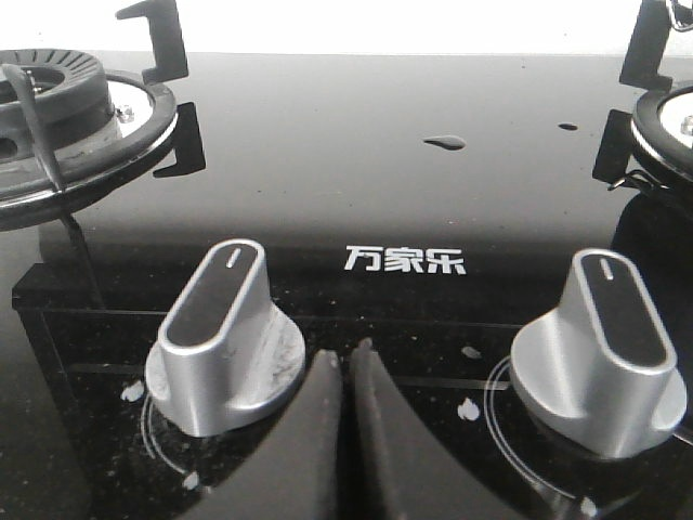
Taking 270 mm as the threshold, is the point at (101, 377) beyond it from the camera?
no

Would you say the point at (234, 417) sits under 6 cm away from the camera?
no

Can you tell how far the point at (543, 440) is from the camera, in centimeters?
about 14.5 cm

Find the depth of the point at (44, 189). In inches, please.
about 9.7 in

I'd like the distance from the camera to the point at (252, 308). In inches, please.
about 5.4 in

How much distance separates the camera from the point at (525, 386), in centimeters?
about 13.8 cm

